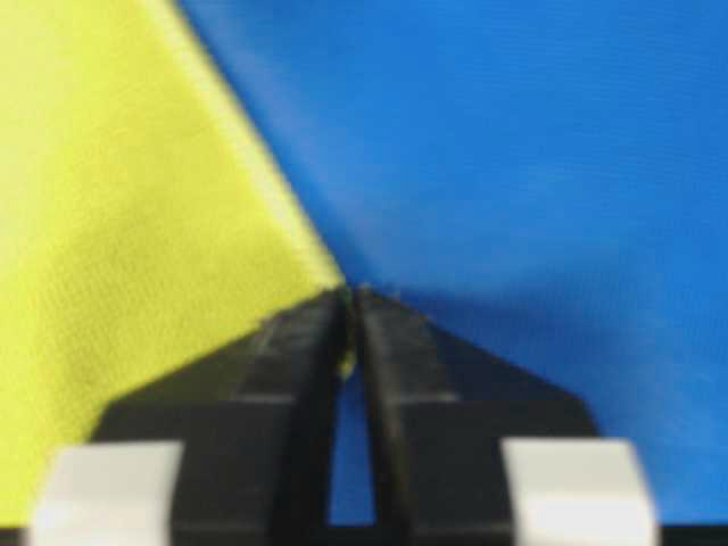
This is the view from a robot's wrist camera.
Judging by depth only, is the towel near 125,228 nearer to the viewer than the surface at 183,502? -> No.
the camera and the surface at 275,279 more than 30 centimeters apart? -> No.
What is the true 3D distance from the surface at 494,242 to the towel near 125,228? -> 8.8 centimeters.
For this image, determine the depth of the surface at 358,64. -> 18.3 centimeters.
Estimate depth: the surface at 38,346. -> 17.3 centimeters.
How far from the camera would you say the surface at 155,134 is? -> 18.0 centimeters.
